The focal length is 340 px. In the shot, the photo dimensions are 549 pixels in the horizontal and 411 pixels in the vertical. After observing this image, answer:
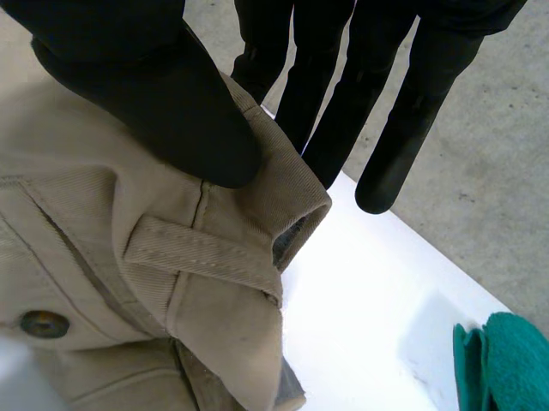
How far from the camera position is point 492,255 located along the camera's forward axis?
0.616 meters

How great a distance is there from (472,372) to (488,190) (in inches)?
14.04

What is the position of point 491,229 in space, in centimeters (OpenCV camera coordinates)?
(39.8, 4.9, 60.5)

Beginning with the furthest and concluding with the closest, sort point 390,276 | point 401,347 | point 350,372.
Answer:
point 390,276
point 401,347
point 350,372

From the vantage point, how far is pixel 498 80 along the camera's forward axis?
0.540 m

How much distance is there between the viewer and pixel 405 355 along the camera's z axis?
32.5 centimetres

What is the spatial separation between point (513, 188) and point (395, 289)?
33.1 centimetres

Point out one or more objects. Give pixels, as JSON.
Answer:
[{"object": "waistband", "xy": [257, 184]}, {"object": "dark button", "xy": [44, 324]}]

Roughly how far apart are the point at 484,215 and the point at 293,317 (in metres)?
0.492

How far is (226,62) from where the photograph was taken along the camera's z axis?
71.7cm

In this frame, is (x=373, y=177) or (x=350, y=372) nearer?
(x=373, y=177)

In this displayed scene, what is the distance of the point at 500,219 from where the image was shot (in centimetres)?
59.5

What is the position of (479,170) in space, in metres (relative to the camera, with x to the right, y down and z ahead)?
(0.363, -0.056, 0.587)

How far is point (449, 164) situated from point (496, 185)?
8.3 cm

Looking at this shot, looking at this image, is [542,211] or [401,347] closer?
[401,347]

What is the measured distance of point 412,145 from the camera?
0.119 m

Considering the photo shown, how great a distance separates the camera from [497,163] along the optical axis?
57.2 centimetres

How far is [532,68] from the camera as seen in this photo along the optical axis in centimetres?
51.9
